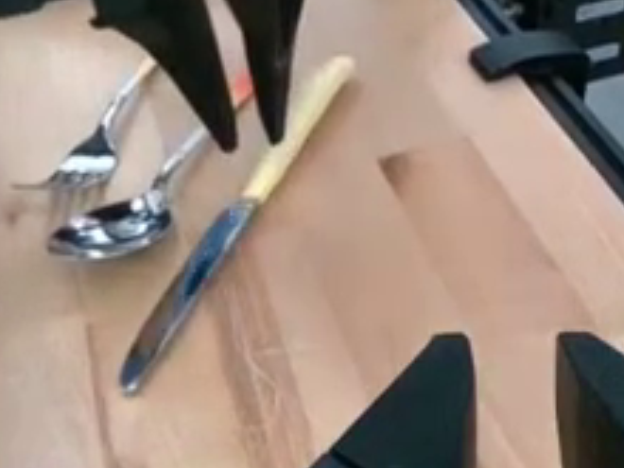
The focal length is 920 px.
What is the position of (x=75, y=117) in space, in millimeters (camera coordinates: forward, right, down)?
(478, -118, -59)

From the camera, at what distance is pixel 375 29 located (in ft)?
1.67

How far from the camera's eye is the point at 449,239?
1.258ft

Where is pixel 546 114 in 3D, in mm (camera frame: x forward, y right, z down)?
(437, 115, -58)

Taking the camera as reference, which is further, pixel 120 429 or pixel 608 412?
pixel 120 429

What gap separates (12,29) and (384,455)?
0.52 m

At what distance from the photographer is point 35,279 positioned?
1.304 ft

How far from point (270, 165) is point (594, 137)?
15.2 cm

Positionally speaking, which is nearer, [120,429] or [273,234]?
[120,429]

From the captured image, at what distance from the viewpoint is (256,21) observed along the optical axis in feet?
1.22

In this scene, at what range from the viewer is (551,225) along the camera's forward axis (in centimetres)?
38.1

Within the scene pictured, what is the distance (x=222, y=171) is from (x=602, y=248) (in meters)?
0.18

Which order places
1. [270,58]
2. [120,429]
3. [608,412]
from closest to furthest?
1. [608,412]
2. [120,429]
3. [270,58]

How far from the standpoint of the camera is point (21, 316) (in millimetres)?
383

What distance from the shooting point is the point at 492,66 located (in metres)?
0.46

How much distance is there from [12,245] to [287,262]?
12.2 centimetres

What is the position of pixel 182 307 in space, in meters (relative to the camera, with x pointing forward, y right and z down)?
(0.371, -0.049, 0.029)

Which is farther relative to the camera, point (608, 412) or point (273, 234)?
point (273, 234)

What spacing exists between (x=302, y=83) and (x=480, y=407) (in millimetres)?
222

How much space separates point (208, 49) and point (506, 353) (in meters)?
0.17

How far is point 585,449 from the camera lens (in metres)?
0.09

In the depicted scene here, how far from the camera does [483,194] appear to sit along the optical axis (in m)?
0.40

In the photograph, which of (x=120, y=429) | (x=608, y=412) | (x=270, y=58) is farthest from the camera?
(x=270, y=58)
